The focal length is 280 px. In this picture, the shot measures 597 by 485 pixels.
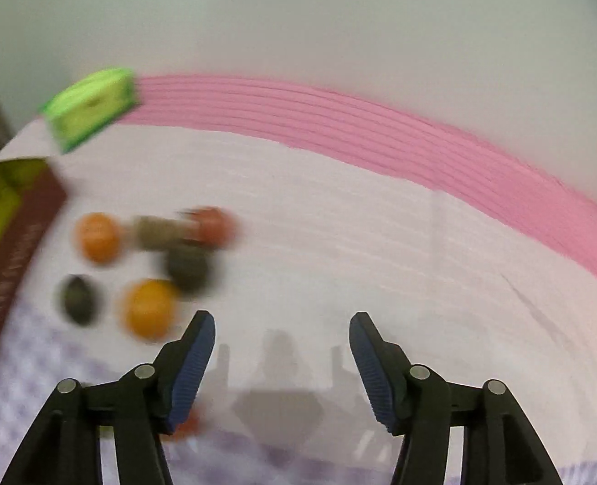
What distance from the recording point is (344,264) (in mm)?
202

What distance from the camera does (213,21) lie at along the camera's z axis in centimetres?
29.9

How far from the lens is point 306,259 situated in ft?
0.664

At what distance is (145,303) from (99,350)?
0.062m

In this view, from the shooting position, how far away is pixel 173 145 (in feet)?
0.886

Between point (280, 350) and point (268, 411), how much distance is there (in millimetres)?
39

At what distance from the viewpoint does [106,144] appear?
275 millimetres

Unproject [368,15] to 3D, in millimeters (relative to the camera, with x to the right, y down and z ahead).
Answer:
(92, -277, 252)

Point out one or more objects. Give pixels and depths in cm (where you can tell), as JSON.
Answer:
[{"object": "dark fruit", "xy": [79, 298], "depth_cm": 14.5}, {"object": "tray", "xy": [22, 231]}]

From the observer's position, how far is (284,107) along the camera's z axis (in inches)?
12.61

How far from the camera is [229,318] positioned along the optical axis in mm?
173

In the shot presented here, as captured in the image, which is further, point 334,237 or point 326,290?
point 334,237

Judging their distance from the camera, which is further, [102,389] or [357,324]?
[357,324]

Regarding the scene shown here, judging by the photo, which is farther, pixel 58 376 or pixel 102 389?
pixel 58 376

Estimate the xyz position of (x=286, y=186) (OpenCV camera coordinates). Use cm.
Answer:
(-1.0, -4.9, 24.3)

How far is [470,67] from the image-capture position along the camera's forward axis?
0.257 metres

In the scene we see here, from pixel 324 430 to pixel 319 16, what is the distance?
0.418 metres

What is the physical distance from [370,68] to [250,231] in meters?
0.277
